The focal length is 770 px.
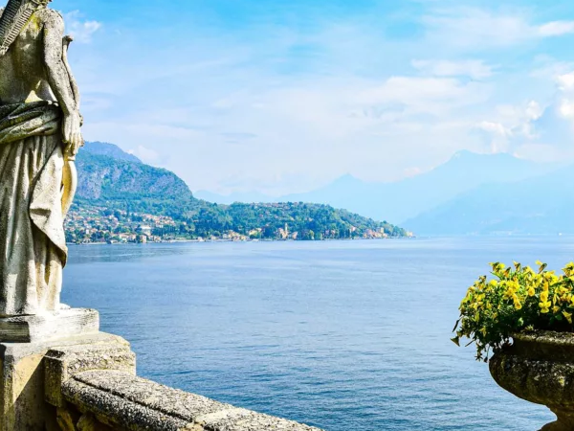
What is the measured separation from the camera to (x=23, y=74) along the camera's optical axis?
482cm

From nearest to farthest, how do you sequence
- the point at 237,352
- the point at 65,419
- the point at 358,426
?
the point at 65,419, the point at 358,426, the point at 237,352

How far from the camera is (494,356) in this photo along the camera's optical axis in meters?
2.27

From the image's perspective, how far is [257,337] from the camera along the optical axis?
49.4 meters

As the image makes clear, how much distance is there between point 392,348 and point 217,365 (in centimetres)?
1107

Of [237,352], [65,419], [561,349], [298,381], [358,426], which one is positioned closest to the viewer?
[561,349]

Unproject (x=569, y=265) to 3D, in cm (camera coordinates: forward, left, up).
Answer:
(230, -86, -15)

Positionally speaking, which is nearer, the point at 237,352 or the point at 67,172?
the point at 67,172

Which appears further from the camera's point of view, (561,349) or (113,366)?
(113,366)

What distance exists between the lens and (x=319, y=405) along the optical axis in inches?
1279

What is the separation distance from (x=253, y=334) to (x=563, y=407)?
49.2m

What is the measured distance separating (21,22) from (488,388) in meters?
34.5

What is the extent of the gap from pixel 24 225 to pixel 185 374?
117 feet

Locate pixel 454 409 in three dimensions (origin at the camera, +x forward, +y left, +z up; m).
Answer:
(32.95, -7.25, -8.37)

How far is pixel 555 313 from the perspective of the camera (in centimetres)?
217

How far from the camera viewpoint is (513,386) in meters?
2.09

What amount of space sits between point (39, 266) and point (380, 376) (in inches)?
1379

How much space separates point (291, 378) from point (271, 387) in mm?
2007

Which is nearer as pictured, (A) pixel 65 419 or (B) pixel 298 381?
(A) pixel 65 419

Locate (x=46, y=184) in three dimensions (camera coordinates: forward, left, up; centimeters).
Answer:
(471, 144, 18)

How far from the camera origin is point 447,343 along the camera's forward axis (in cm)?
4776

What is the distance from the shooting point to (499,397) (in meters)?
34.3

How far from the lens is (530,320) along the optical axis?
2201 mm
